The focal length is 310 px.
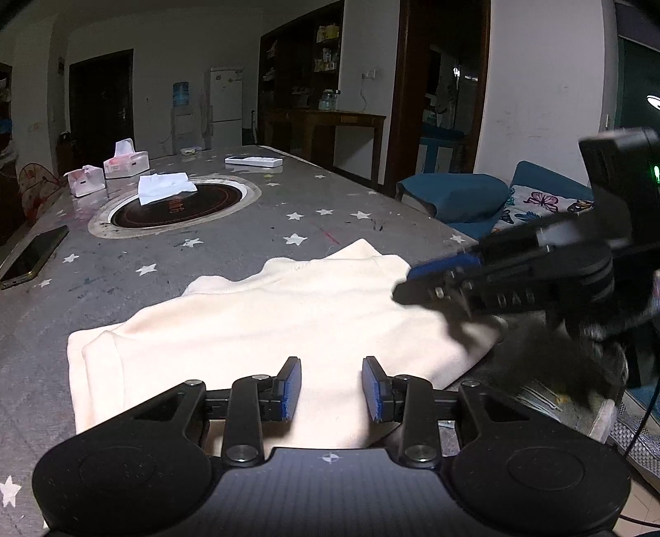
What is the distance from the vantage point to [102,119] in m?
2.988

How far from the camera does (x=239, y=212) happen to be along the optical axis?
1.348ft

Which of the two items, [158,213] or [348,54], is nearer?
[158,213]

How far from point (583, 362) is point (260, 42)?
5417 mm

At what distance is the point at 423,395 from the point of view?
90 millimetres

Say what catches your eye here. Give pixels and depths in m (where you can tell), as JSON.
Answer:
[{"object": "cream garment", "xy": [269, 321], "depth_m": 0.189}, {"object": "round hob", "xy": [206, 206], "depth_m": 0.441}, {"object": "white tissue", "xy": [165, 188], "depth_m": 0.522}, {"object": "remote", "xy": [254, 160], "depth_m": 0.680}, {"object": "grey star-patterned table", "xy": [330, 214], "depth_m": 0.418}, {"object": "phone", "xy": [32, 256]}]

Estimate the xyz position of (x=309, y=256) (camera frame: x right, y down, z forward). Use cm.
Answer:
(-2.2, -3.5, 31.2)

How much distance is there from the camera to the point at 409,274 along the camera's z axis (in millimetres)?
210

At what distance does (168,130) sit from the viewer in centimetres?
369.9

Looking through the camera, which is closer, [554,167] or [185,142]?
[554,167]

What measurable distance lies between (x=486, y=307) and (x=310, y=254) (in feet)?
0.656

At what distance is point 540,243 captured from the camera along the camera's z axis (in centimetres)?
16.3

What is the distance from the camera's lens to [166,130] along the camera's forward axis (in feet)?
12.042

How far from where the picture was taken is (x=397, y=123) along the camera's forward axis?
2.217 meters

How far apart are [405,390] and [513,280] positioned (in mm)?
82

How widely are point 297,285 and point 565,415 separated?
219mm

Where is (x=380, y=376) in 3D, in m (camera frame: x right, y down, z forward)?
(0.019, 0.033, 0.114)

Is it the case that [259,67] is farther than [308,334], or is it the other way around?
[259,67]
